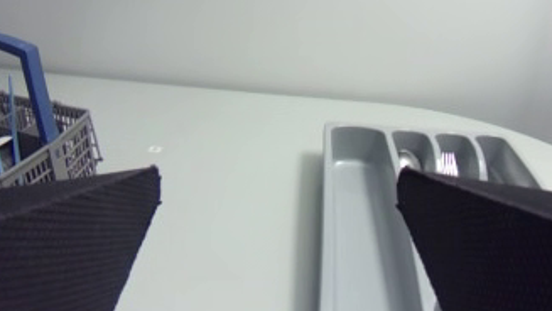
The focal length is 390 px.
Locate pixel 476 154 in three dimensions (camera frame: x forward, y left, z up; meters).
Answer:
(0.474, -0.272, -0.009)

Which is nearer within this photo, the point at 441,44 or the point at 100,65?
the point at 441,44

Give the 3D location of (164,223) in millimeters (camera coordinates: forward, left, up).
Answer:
(415, 123, -80)

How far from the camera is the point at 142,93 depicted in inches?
28.86

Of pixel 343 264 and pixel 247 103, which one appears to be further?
pixel 247 103

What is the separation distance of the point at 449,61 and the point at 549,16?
0.268 m

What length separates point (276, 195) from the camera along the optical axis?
478 millimetres

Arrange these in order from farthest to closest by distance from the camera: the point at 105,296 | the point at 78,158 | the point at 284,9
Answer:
the point at 284,9 → the point at 78,158 → the point at 105,296

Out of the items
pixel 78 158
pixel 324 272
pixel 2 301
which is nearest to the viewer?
pixel 2 301

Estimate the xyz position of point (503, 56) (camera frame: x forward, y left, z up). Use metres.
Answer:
(0.703, -0.492, 0.192)

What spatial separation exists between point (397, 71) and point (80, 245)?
29.88 inches

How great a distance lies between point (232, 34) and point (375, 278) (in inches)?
21.85

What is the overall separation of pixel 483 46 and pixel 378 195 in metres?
0.462

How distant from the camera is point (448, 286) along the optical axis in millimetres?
78

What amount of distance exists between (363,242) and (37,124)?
0.343 meters

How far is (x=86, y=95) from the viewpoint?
0.703m

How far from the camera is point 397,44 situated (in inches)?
28.20

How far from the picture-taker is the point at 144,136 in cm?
58.7

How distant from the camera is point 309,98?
0.759m

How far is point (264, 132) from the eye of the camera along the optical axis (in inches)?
24.47

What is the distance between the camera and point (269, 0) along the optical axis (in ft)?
2.283

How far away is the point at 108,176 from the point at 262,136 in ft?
1.745

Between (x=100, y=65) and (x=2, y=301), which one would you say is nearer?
(x=2, y=301)
